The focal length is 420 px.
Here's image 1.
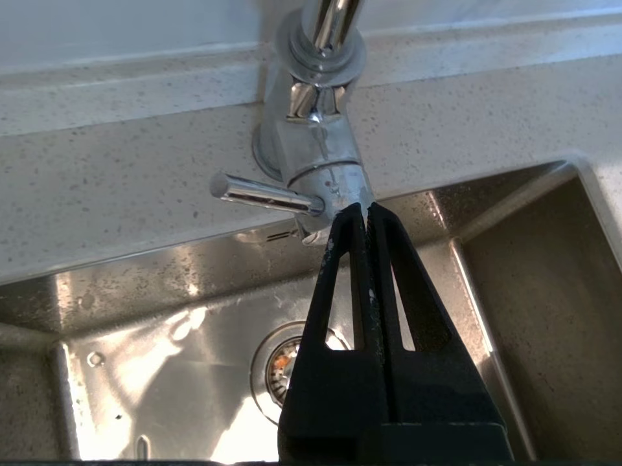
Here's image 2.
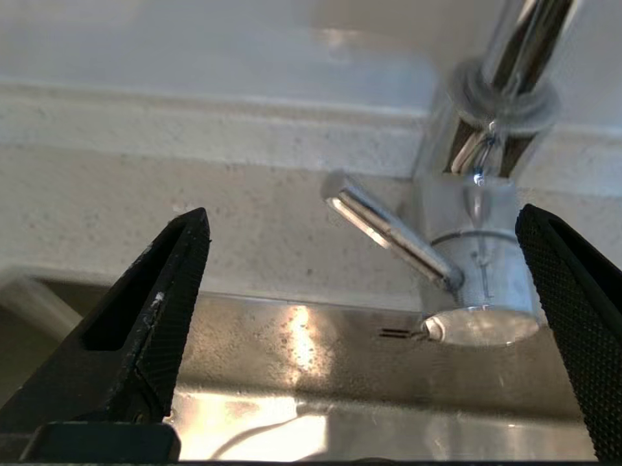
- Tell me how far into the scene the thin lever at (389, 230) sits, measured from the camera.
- Approx. 141 mm
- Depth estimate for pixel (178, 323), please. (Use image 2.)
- Approx. 96 mm
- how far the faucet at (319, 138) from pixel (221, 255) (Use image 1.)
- Approx. 142 mm
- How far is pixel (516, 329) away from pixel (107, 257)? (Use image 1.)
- Approx. 398 mm
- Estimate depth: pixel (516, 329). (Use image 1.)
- Approx. 439 mm
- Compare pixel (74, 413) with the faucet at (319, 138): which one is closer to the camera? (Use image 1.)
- The faucet at (319, 138)
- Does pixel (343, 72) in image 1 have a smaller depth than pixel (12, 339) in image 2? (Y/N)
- Y
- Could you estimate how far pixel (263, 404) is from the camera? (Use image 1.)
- Approx. 449 mm
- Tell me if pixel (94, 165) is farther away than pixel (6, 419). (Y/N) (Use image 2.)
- Y
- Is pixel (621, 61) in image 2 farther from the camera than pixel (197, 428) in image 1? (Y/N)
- N
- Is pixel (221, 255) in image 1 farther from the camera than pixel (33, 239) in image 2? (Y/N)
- Y
